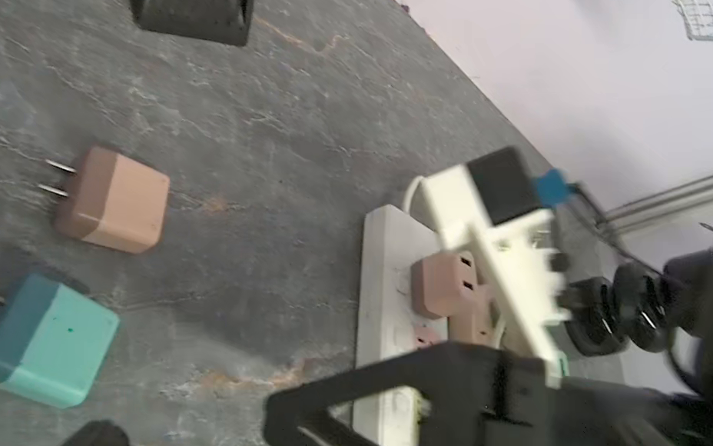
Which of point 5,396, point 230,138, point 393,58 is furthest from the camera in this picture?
point 393,58

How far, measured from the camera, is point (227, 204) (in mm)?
341

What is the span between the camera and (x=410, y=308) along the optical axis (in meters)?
0.402

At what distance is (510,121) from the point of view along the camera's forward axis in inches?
29.34

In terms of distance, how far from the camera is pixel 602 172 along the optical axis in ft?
2.824

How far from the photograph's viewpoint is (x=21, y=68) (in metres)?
0.266

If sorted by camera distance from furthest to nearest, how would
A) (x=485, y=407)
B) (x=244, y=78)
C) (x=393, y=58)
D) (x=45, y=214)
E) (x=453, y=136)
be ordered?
1. (x=453, y=136)
2. (x=393, y=58)
3. (x=244, y=78)
4. (x=45, y=214)
5. (x=485, y=407)

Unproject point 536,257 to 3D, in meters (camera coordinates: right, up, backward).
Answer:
(0.076, -0.012, -0.221)

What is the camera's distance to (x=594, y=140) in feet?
2.625

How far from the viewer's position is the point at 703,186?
850 mm

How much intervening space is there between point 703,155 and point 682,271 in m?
0.309

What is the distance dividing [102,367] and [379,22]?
0.428 metres

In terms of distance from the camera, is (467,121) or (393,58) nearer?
(393,58)

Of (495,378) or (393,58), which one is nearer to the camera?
(495,378)

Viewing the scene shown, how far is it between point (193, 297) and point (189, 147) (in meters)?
0.090

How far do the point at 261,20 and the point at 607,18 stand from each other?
0.459 metres

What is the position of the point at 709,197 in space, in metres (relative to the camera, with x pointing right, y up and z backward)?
(0.571, 0.044, -0.842)

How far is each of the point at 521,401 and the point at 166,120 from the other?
0.843ft

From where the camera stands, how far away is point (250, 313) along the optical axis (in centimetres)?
33.3

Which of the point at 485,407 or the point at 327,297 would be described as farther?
the point at 327,297

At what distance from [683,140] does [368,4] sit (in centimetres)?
55.5

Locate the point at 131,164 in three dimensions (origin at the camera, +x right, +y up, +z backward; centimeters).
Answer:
(-11.9, 3.0, -27.1)

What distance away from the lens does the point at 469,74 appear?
2.332 ft
